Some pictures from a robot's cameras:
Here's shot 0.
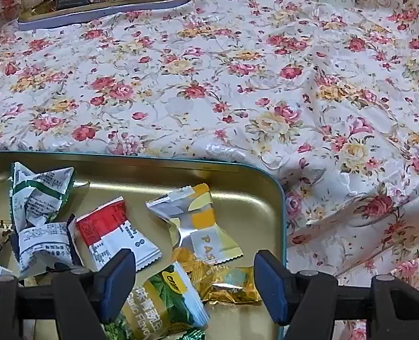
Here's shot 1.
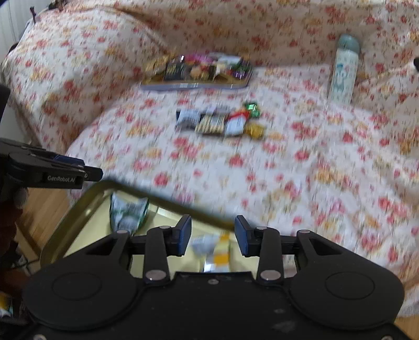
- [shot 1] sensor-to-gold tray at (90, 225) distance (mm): 275
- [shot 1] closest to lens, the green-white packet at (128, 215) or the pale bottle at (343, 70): green-white packet
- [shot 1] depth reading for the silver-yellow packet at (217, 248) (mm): 232
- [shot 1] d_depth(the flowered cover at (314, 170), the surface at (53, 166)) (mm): 147
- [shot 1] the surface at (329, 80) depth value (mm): 458
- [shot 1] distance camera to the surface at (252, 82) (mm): 486
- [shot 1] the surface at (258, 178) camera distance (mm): 281
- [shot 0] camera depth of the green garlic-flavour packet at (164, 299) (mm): 201
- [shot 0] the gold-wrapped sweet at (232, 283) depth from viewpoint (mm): 236
